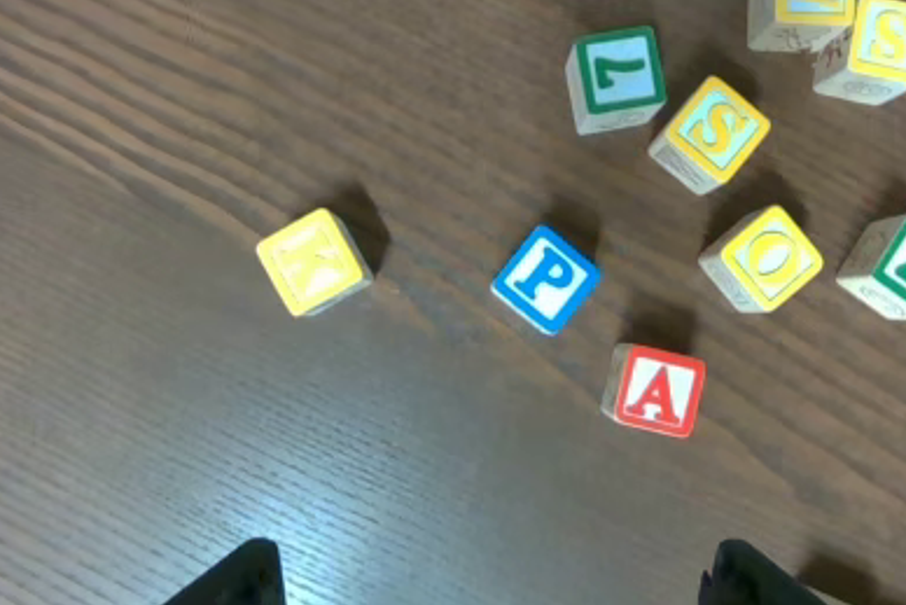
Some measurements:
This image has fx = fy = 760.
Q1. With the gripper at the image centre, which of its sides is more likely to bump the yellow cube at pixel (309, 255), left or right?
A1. left

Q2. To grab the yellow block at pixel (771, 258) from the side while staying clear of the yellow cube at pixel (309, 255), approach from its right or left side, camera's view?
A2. right

